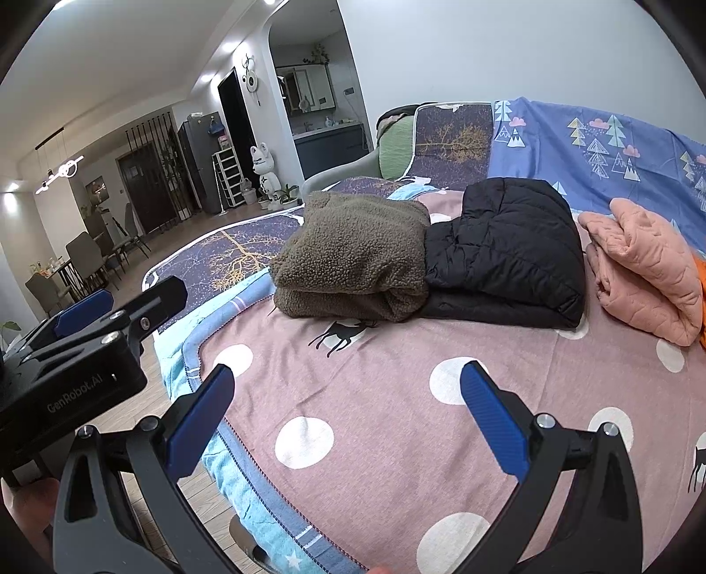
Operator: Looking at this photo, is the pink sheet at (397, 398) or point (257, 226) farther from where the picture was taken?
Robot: point (257, 226)
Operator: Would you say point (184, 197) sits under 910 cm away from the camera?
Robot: yes
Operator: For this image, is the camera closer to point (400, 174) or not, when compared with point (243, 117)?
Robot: yes
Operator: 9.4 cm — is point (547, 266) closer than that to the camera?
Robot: no
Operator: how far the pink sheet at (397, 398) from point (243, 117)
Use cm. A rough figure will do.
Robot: ~394 cm
